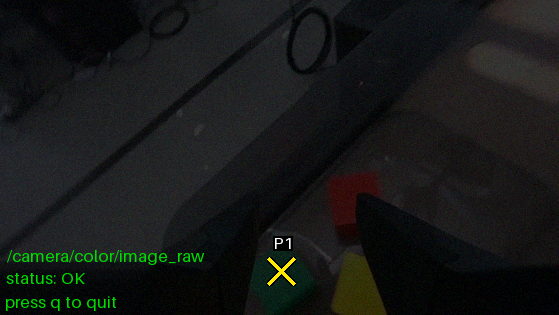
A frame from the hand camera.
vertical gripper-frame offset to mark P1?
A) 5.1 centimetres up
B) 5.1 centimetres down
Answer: B
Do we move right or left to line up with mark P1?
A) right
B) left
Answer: B
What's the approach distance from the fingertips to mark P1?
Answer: 2.4 centimetres
